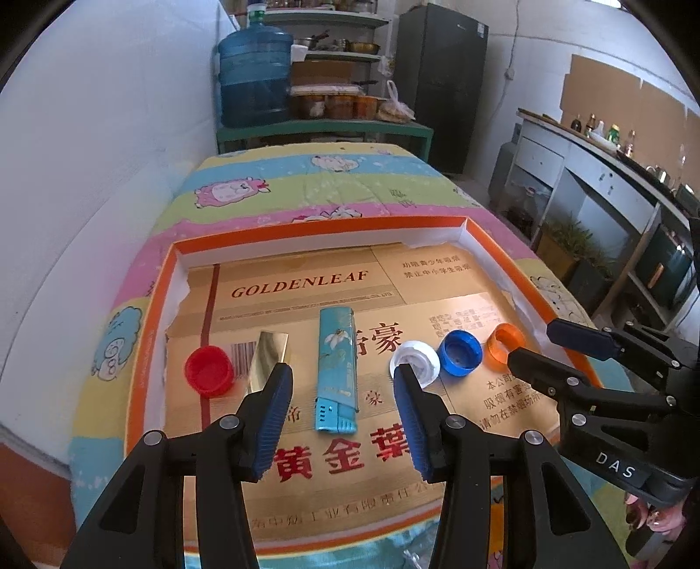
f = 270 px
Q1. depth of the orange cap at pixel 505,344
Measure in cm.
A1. 18.0 cm

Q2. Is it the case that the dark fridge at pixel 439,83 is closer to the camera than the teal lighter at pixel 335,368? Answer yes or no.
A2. no

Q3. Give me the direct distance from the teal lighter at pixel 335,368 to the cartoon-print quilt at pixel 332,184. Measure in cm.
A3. 31.0 cm

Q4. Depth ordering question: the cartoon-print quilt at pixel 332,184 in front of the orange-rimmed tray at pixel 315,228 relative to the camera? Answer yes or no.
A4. no

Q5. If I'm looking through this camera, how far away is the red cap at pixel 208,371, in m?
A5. 0.145 m

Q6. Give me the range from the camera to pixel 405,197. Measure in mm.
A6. 367 mm

